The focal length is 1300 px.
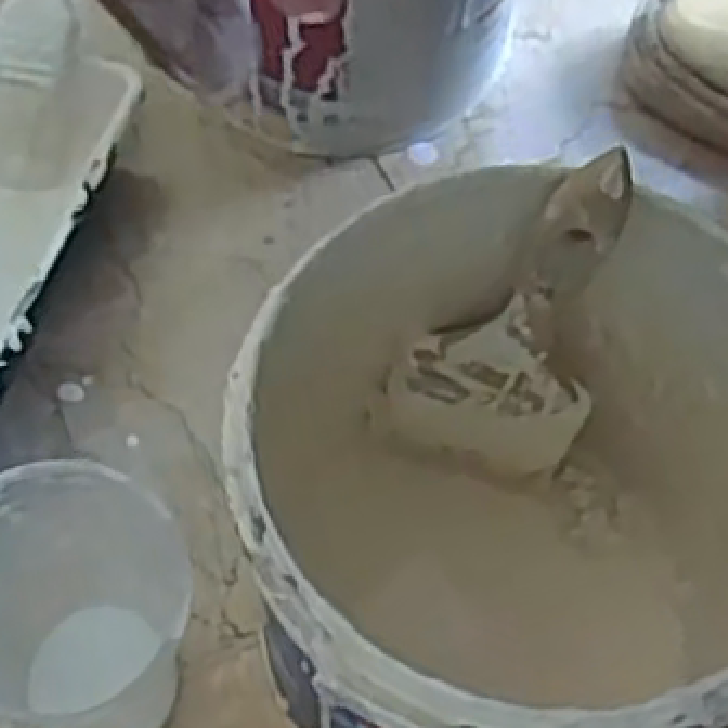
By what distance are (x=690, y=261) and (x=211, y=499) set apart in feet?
0.78

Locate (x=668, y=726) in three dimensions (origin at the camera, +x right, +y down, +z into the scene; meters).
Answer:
(0.080, 0.095, 0.337)

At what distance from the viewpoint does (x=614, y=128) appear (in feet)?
2.18

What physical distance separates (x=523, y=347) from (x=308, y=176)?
0.685 ft

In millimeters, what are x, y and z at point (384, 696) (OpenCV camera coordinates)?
(5, 88, 340)

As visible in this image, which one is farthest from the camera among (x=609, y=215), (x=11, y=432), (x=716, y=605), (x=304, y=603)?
(x=11, y=432)

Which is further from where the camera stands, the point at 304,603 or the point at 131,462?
the point at 131,462

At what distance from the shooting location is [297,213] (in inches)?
24.61

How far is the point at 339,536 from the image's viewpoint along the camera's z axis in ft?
2.30

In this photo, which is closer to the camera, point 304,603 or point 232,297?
point 304,603

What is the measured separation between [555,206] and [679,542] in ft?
0.57

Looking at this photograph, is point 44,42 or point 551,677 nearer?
point 44,42

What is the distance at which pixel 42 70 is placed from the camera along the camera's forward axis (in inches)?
23.19

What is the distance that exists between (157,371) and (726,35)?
0.32m

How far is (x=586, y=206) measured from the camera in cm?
39.4

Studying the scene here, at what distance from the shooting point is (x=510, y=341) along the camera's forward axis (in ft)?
1.51

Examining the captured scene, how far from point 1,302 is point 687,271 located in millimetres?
305

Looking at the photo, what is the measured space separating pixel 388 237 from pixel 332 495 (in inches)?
12.21

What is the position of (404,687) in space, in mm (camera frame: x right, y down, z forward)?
(11, 85, 337)

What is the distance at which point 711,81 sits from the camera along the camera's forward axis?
631 mm

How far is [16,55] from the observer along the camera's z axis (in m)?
0.59

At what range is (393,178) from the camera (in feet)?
2.11

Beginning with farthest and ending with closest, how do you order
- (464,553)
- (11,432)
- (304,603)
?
(464,553) > (11,432) > (304,603)
